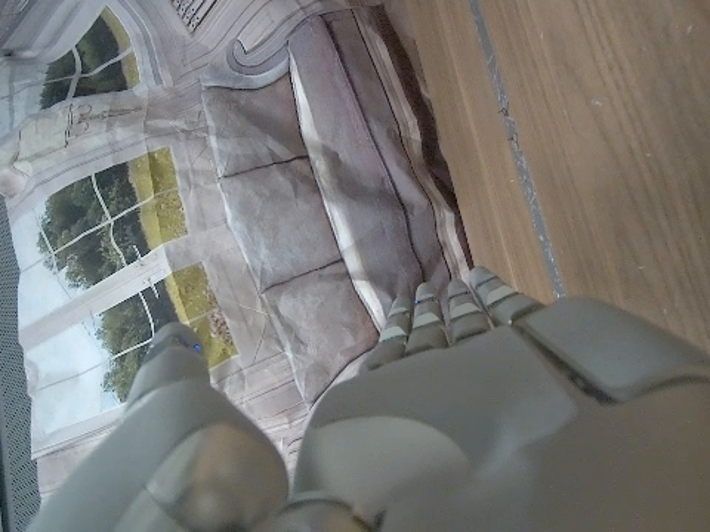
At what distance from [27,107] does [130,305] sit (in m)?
0.420

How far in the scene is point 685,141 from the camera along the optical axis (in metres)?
0.120

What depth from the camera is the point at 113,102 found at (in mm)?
643

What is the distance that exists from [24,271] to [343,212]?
56.3 cm

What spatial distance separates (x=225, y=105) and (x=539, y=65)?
0.545 meters

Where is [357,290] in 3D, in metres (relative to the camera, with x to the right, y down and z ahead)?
(0.006, 0.038, 0.550)

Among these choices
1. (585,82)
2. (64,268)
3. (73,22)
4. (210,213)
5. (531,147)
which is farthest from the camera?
(73,22)

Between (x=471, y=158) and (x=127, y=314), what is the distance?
578 mm

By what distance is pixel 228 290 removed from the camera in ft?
1.780

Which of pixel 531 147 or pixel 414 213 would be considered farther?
pixel 414 213

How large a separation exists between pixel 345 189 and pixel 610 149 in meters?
0.419

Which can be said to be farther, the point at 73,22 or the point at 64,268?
the point at 73,22

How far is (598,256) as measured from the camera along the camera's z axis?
19.0 cm

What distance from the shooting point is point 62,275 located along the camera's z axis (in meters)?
0.592

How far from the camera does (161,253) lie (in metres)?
0.532

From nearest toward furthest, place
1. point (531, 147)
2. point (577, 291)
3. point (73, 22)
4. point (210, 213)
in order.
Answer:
1. point (577, 291)
2. point (531, 147)
3. point (210, 213)
4. point (73, 22)

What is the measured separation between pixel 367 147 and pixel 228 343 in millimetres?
369

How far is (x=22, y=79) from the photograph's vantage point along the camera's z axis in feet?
2.352

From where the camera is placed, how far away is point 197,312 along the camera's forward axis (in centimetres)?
52.9

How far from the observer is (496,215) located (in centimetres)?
35.9

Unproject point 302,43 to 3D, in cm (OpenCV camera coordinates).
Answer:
(-8.5, -34.3, 57.2)

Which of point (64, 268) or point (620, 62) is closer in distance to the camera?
point (620, 62)

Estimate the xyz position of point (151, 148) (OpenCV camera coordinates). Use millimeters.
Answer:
(-328, -175, 573)
